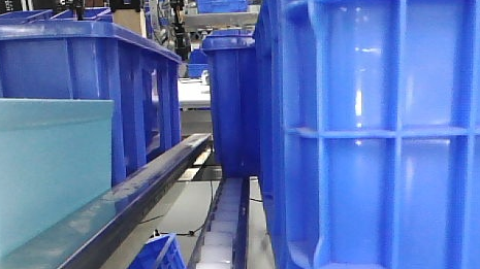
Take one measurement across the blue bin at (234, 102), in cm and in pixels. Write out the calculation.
True size ≈ 17.7 cm
Edges: (226, 30), (243, 176)
Size in pixels = √((243 − 226)² + (176 − 30)²) = 147 px
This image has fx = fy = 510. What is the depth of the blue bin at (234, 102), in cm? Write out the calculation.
Depth = focal length × true size / size in pixels = 510 × 17.7 / 147 = 61.4 cm
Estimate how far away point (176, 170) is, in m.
0.635
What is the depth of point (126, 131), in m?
0.554
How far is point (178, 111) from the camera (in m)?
0.863
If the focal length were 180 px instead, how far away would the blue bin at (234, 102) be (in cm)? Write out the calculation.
Depth = focal length × true size / size in pixels = 180 × 17.7 / 147 = 21.7 cm
